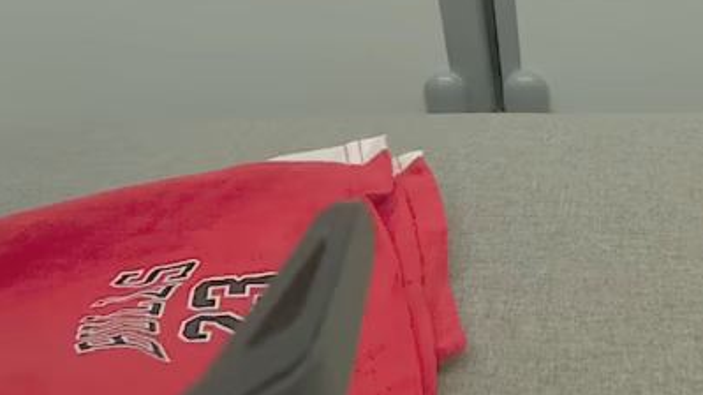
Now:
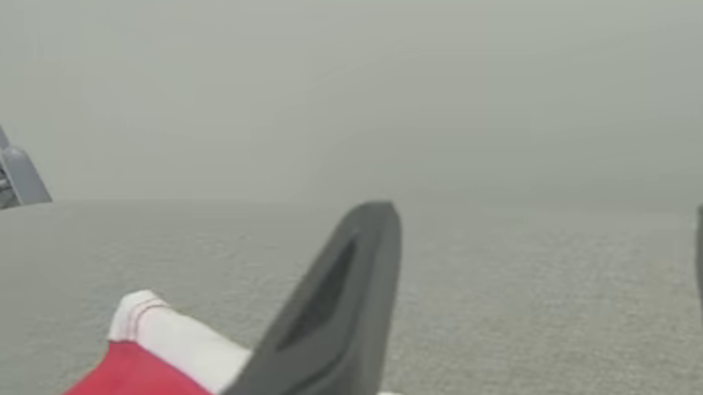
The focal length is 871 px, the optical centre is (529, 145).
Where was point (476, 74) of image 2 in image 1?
[150, 11]
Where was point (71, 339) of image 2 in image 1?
out of view
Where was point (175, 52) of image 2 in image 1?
out of view
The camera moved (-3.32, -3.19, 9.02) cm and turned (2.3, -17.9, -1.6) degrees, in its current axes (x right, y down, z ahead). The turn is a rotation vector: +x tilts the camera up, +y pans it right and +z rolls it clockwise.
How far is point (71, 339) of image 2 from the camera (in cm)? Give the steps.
Same point in image 1: out of view, so can't triangulate
Depth ≈ 38.6 cm
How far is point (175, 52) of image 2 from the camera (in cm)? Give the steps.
Same point in image 1: out of view, so can't triangulate
Depth ≈ 91.5 cm
